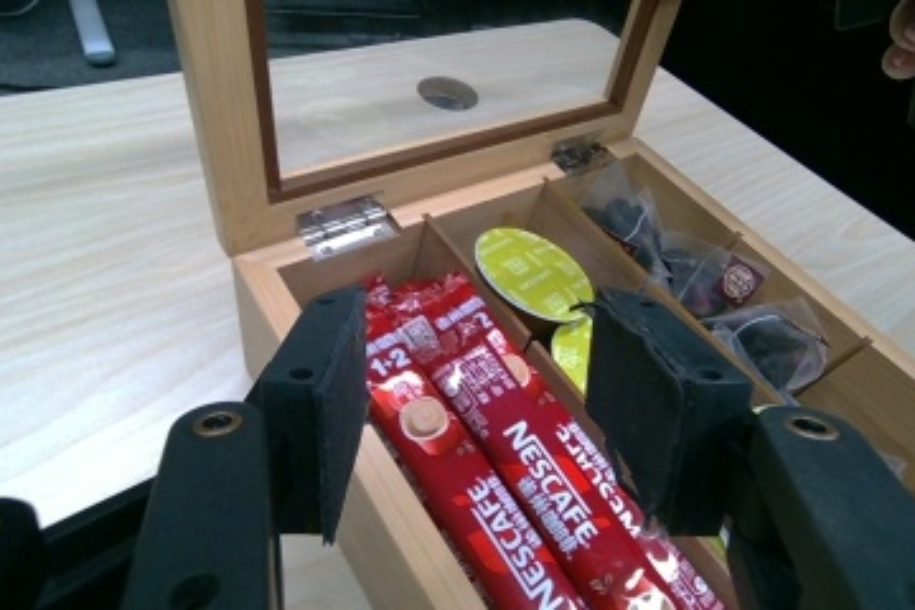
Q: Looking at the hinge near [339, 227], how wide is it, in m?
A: 0.018 m
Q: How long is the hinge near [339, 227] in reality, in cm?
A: 3.6 cm
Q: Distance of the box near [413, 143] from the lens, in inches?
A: 9.2 in
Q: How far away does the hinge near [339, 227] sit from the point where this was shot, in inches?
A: 8.7 in
